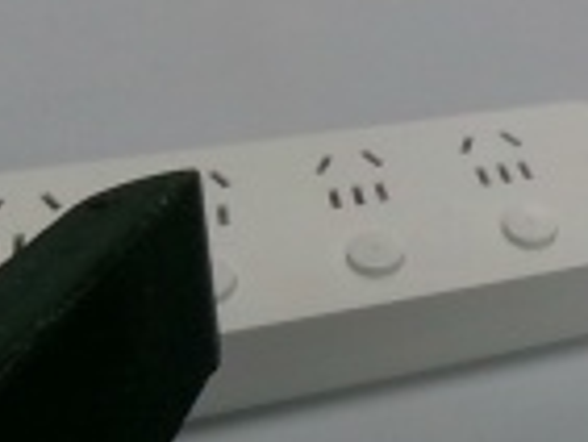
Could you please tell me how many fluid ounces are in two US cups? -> There are 16 US fluid ounces in two US cups.
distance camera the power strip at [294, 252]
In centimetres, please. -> about 23.6 cm
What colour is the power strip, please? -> The power strip is white.
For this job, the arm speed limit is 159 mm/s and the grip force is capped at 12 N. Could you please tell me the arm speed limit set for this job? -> The arm speed limit is 159 mm/s.
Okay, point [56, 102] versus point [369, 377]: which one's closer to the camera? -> point [369, 377]
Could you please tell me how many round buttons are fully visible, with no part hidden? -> Two
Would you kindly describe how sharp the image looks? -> Blurry and low in detail
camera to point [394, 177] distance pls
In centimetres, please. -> about 25.4 cm
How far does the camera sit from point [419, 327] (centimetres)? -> about 22.9 cm
